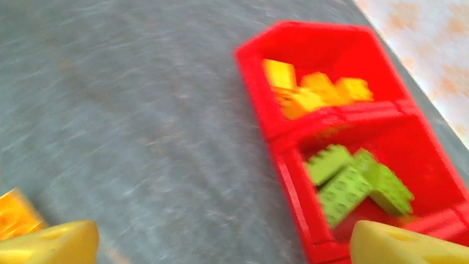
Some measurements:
[request] A vertical partition drawn in the image halfway between the lime-green studded brick at (348, 189) and the orange lego at (10, 217) splits the picture in two. Which part holds the lime-green studded brick at (348, 189): left or right?
A) left B) right
[reply] B)
[request] If you flipped this picture across its vertical axis, on which side of the orange lego at (10, 217) would the lime-green studded brick at (348, 189) be: left or right?
A) left B) right
[reply] A)
